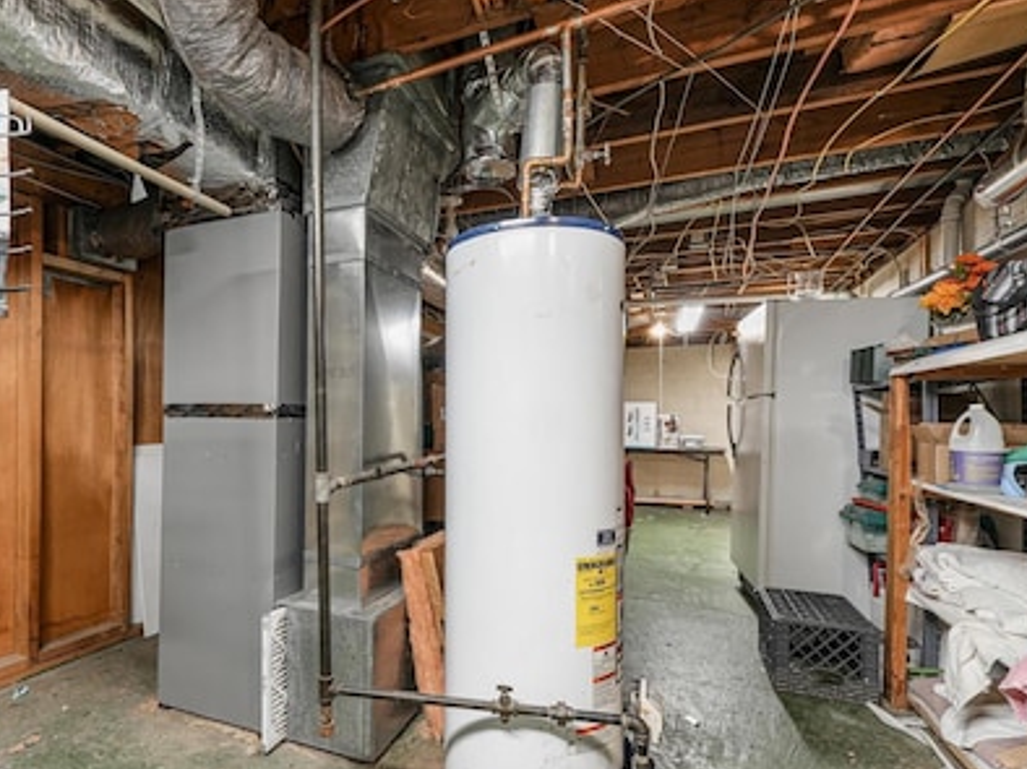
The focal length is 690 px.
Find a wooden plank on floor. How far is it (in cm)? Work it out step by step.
Pixel: (426, 619)
Opposite edges: (420, 540), (433, 736)
Size in the image = √((433 - 420)² + (736 - 540)²) = 196 px
True size ≈ 54.9 cm
Distance from the camera = focal length · true size / size in the image = 690 · 54.9 / 196 = 193.3 cm
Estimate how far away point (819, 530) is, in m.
2.72
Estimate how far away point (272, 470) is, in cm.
195.4
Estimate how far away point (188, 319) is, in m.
2.08
